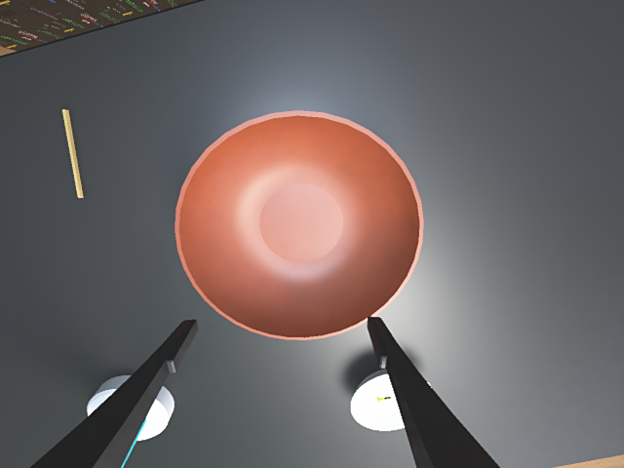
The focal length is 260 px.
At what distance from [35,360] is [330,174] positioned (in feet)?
1.261

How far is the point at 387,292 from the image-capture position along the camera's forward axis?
22.7 centimetres

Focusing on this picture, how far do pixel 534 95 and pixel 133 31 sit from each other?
311 millimetres

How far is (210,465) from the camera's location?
0.380 meters

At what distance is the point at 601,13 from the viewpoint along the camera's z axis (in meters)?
0.194

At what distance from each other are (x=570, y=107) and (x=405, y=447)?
457mm

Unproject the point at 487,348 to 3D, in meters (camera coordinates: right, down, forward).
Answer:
(0.212, 0.139, 0.317)

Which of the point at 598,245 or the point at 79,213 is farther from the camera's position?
the point at 598,245

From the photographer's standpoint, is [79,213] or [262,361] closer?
[79,213]

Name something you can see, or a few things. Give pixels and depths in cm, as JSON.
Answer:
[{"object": "bowl", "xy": [298, 225], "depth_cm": 24.2}]

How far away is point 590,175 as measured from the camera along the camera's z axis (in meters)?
0.240

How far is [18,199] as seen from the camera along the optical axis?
8.89 inches

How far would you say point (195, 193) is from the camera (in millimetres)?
192

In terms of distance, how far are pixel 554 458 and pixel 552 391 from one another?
16.7 centimetres

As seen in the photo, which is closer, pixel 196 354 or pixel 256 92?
pixel 256 92

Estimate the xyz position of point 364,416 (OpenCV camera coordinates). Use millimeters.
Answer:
(65, 227, 325)

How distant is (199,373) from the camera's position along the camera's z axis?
31.2 cm

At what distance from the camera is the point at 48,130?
0.678ft
